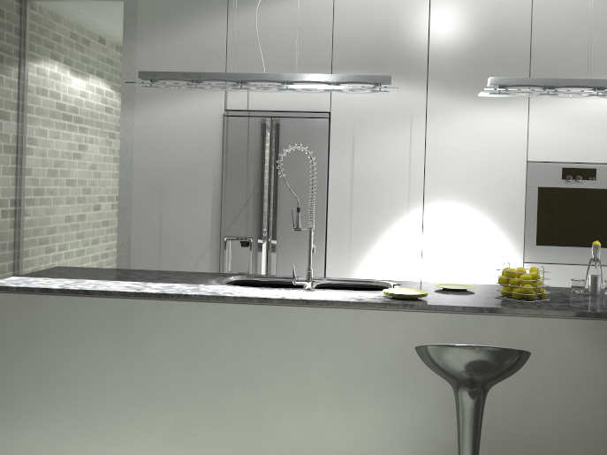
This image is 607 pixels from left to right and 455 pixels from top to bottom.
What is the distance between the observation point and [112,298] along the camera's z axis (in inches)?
149

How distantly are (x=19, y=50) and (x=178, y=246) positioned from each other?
2.25 meters

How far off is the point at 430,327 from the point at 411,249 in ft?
6.27

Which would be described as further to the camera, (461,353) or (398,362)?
(398,362)

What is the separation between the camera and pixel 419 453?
12.0 feet

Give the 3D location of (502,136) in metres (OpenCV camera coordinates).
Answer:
(1.38, -0.63, 5.38)

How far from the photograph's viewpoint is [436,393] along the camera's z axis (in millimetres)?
3623

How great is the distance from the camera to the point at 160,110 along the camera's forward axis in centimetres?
564

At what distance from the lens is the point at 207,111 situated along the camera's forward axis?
18.4 ft

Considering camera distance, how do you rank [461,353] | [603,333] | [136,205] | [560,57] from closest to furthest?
[461,353], [603,333], [560,57], [136,205]

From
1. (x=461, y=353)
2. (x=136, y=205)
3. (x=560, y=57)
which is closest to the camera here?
(x=461, y=353)

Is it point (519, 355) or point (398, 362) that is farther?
point (398, 362)

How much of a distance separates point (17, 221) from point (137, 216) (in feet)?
4.57

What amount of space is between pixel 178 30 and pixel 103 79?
1.06 meters

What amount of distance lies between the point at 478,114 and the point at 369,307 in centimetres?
228

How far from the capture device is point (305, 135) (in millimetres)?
5493

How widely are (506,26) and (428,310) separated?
2.61 meters

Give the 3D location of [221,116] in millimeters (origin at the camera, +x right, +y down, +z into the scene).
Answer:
(-588, -798, 5593)

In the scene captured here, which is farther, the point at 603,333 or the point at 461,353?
the point at 603,333

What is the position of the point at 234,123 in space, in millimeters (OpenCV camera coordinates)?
(-489, -741, 5546)

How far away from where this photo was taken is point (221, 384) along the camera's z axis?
3.73 m

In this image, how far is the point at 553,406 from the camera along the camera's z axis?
140 inches

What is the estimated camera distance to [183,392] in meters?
3.76
